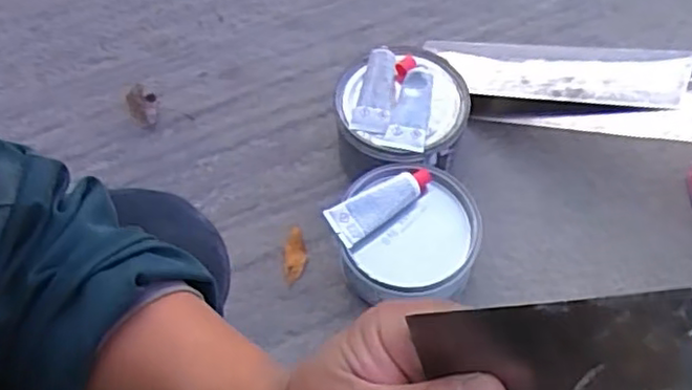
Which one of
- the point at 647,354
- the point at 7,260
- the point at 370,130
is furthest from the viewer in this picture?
the point at 370,130

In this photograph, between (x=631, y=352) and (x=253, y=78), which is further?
(x=253, y=78)

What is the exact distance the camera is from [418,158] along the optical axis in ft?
2.540

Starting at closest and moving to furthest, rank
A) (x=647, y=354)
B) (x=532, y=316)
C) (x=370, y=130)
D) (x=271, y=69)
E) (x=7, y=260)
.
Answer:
(x=647, y=354)
(x=532, y=316)
(x=7, y=260)
(x=370, y=130)
(x=271, y=69)

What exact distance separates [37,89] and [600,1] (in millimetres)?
798

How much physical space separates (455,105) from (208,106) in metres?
0.336

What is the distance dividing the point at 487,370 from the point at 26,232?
0.833 ft

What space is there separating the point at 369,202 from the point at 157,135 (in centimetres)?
33.7

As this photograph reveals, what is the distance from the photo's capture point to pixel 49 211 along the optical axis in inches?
14.85

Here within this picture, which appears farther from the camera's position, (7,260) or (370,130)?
(370,130)

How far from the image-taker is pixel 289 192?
876 millimetres

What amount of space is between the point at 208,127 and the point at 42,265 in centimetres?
56.6

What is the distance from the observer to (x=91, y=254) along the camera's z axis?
1.210ft

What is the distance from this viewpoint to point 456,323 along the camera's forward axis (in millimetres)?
240

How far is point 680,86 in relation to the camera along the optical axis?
2.488 ft

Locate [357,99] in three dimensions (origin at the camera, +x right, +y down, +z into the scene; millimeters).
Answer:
(13, -112, 814)

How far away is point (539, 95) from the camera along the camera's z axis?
83.9cm

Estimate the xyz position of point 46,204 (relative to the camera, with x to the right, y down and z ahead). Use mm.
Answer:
(-161, 5, 376)

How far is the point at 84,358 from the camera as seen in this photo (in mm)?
358

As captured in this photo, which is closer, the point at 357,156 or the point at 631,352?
the point at 631,352

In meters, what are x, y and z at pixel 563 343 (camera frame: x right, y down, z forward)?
(0.064, 0.044, 0.206)

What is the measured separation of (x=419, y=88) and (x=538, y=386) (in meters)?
0.589

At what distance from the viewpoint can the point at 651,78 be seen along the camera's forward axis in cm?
78.1
